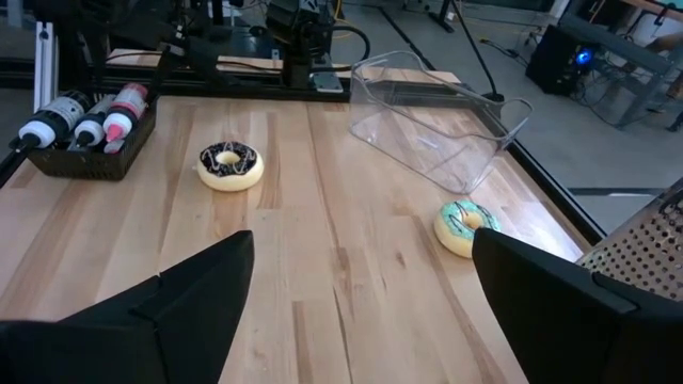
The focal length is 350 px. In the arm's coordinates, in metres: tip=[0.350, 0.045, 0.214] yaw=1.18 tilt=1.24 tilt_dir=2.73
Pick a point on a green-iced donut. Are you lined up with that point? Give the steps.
Green-iced donut: at (463, 217)
Spot straight below the gripper: below the picture
Offset right in the picture ≈ 0.157 m
Offset up in the picture ≈ 0.240 m
Picture right, in the arm's axes = (cos(yaw), sin(yaw)) = (cos(1.18), sin(1.18)) = (0.381, 0.925)
Picture up, in the arm's axes = (-sin(yaw), cos(yaw)) = (-0.925, 0.381)
Move = offset right × picture right + offset up × picture up = 0.157 × (0.381, 0.925) + 0.240 × (-0.925, 0.381) = (-0.162, 0.237) m
Goal = tip + move = (0.350, 0.045) + (-0.162, 0.237) = (0.188, 0.282) m
Distance to move = √((-0.162)² + 0.237²) = 0.287 m
Lined up (within 0.02 m)? 0.287 ≥ 0.02, so no
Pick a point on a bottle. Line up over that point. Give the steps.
Bottle: at (129, 105)
Spot straight below the gripper: below the picture
Offset right in the picture ≈ -0.270 m
Offset up in the picture ≈ 0.332 m
Picture right, in the arm's axes = (cos(yaw), sin(yaw)) = (cos(1.18), sin(1.18)) = (0.381, 0.925)
Picture up, in the arm's axes = (-sin(yaw), cos(yaw)) = (-0.925, 0.381)
Move = offset right × picture right + offset up × picture up = -0.270 × (0.381, 0.925) + 0.332 × (-0.925, 0.381) = (-0.410, -0.123) m
Goal = tip + move = (0.350, 0.045) + (-0.410, -0.123) = (-0.060, -0.078) m
Distance to move = √((-0.410)² + (-0.123)²) = 0.428 m
Lined up before the move (within 0.02 m)? 0.428 ≥ 0.02, so no
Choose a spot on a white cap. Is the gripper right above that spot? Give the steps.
White cap: at (36, 127)
Spot straight below the gripper: below the picture
Offset right in the picture ≈ -0.335 m
Offset up in the picture ≈ 0.259 m
Picture right, in the arm's axes = (cos(yaw), sin(yaw)) = (cos(1.18), sin(1.18)) = (0.381, 0.925)
Picture up, in the arm's axes = (-sin(yaw), cos(yaw)) = (-0.925, 0.381)
Move = offset right × picture right + offset up × picture up = -0.335 × (0.381, 0.925) + 0.259 × (-0.925, 0.381) = (-0.367, -0.211) m
Goal = tip + move = (0.350, 0.045) + (-0.367, -0.211) = (-0.017, -0.166) m
Distance to move = √((-0.367)² + (-0.211)²) = 0.423 m
Lined up (within 0.02 m)? 0.423 ≥ 0.02, so no
